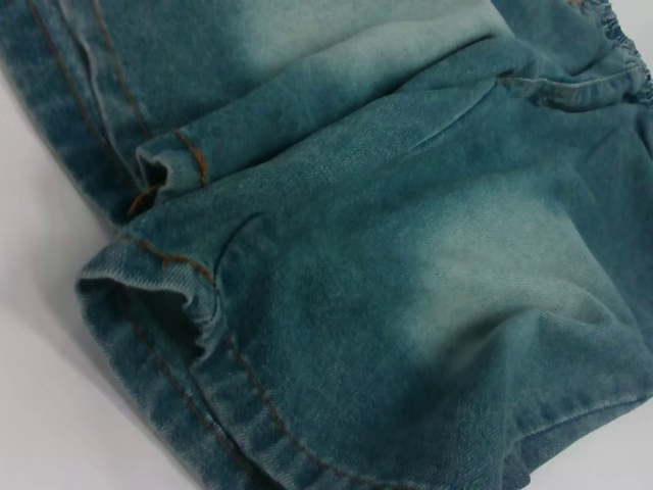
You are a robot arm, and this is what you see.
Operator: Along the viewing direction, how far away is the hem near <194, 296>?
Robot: About 18.6 cm.
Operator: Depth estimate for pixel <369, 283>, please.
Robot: About 24.8 cm.
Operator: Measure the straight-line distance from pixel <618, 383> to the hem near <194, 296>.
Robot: About 24.1 cm.
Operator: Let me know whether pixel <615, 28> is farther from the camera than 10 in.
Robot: Yes.
